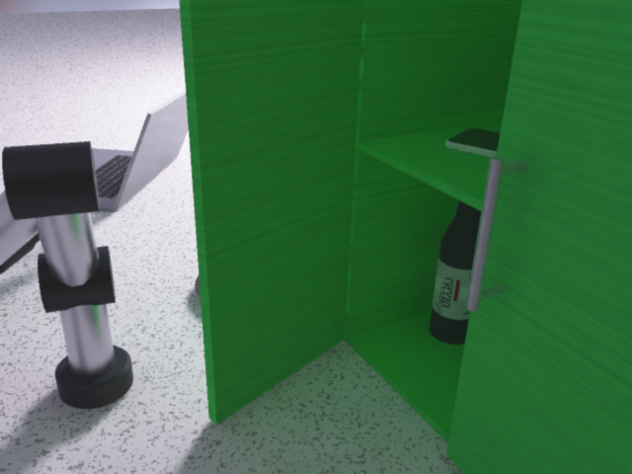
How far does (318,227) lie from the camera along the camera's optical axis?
679 millimetres

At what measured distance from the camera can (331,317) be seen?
0.760 m

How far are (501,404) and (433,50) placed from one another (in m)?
0.397

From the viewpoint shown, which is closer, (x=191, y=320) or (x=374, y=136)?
(x=374, y=136)

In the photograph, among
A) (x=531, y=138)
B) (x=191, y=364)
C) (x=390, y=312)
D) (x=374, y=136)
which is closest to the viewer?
(x=531, y=138)

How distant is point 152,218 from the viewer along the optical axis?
115.2cm

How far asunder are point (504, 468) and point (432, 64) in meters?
0.442

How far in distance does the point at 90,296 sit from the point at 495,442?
435 mm

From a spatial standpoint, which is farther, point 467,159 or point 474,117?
point 474,117

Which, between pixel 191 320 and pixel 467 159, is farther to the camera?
pixel 191 320

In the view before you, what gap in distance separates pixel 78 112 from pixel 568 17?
1.764 m

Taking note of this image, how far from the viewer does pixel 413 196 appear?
754mm

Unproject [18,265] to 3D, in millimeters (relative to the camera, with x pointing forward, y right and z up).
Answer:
(973, -495, -47)

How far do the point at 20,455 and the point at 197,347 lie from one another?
244mm

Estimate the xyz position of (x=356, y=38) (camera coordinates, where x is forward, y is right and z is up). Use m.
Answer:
(0.624, 0.044, 0.212)

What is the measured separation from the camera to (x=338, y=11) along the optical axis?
0.590 m

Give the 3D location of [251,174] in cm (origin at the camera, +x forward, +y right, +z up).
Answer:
(57.1, -6.3, 6.1)

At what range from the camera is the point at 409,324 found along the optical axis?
828 millimetres

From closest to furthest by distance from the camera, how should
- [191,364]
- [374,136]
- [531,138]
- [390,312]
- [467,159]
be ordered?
[531,138], [467,159], [374,136], [191,364], [390,312]

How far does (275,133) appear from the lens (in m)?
0.578

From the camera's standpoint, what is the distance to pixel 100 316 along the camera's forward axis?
65.2 centimetres

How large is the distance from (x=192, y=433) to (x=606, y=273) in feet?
1.498

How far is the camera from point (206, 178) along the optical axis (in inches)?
20.90
